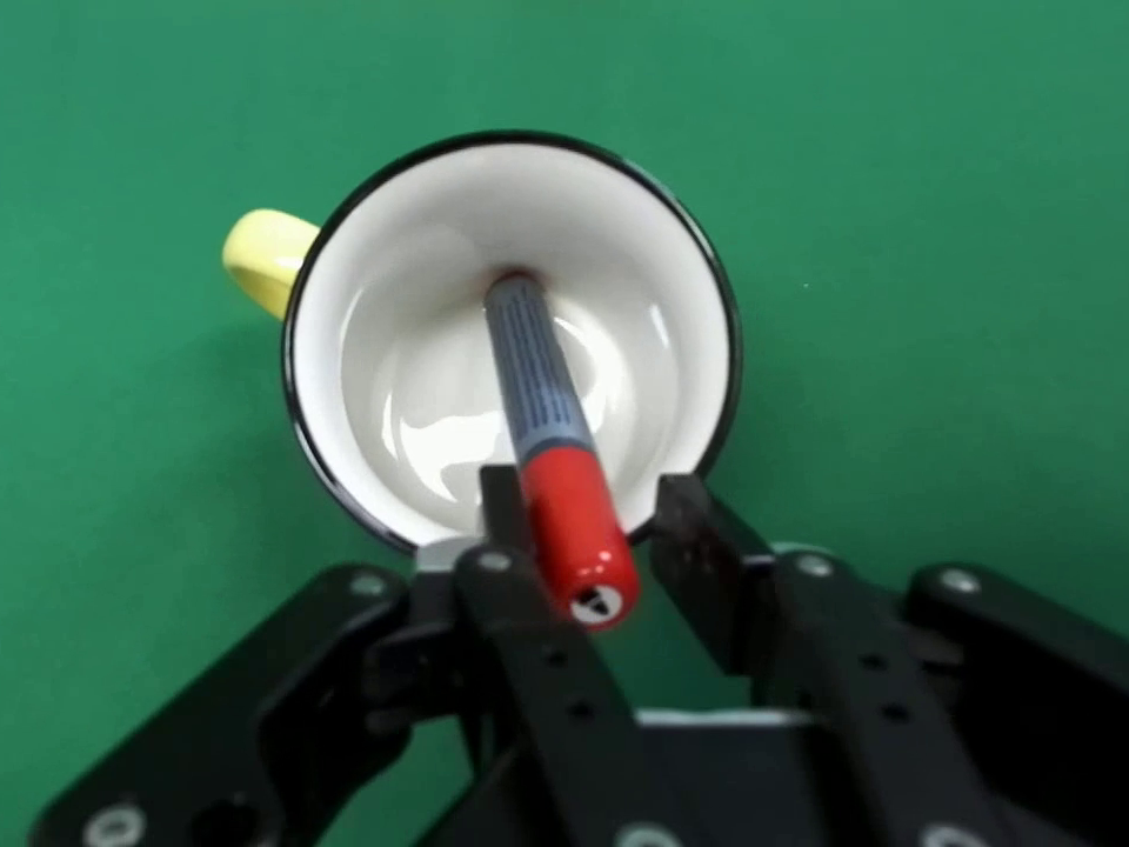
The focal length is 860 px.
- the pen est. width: 0.016 m
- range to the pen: 0.171 m
